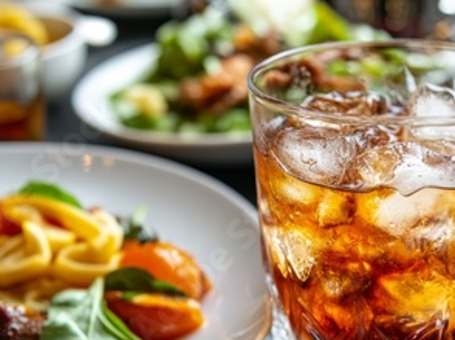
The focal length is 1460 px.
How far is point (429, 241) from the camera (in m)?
0.369
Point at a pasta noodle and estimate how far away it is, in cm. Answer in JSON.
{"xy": [53, 246], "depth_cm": 46.3}
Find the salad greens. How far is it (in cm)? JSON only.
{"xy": [93, 334], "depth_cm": 40.6}
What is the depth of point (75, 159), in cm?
52.4
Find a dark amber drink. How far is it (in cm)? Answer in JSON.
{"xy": [398, 220], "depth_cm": 36.8}
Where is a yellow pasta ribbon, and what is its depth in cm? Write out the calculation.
Location: (54, 214)
Endpoints: (0, 200), (101, 229)
Apparent span = √((101 - 0)² + (229 - 200)²) = 105 px
Physical span ≈ 3.4 cm
Depth = focal length · physical span / apparent span = 1460 · 3.4 / 105 = 47.3 cm
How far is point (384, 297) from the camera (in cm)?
37.4
